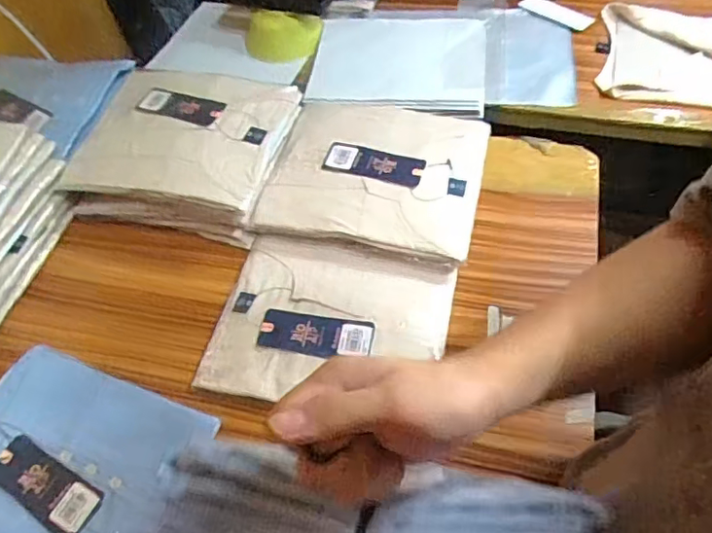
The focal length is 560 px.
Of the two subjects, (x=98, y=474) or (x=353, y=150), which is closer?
(x=98, y=474)

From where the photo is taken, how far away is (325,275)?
0.640 m

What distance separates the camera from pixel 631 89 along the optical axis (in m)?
0.791

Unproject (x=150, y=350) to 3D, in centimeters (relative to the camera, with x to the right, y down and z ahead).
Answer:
(-22.7, 9.3, 62.3)

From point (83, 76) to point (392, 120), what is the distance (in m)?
0.428

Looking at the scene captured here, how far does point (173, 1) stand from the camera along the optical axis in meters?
1.036

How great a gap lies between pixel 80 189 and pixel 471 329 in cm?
48.6

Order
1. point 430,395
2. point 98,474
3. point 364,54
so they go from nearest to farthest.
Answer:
point 430,395 → point 98,474 → point 364,54

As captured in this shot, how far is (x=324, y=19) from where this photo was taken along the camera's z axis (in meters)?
0.897

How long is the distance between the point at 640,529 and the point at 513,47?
2.425 feet

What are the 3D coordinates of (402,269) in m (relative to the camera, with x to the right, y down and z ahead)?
(0.052, 0.004, 0.637)

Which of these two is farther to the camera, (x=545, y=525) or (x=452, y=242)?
(x=452, y=242)

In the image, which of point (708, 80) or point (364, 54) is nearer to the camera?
point (708, 80)

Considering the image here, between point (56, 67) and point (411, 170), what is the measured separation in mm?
520

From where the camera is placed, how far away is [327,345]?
58.8 centimetres

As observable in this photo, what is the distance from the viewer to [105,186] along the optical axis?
66.3 centimetres

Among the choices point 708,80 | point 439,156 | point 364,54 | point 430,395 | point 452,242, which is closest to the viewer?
point 430,395

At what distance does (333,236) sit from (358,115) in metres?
0.177

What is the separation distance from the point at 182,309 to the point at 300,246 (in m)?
0.154

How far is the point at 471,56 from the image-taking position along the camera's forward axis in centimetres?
88.7

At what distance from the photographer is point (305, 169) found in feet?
2.272

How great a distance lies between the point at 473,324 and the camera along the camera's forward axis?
0.613m

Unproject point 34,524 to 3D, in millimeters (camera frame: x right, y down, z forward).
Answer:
(-287, 231, 505)
